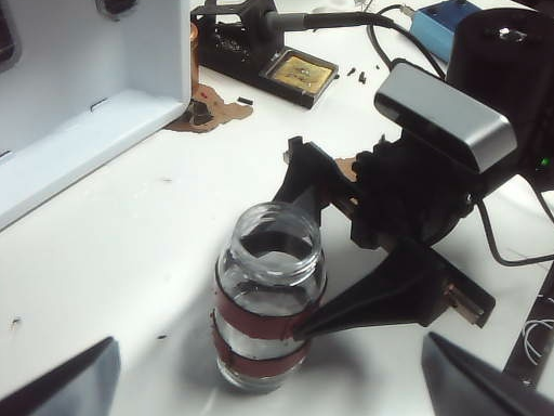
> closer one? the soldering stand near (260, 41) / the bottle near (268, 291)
The bottle.
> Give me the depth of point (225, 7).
19.9 inches.
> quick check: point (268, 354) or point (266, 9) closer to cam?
Point (268, 354).
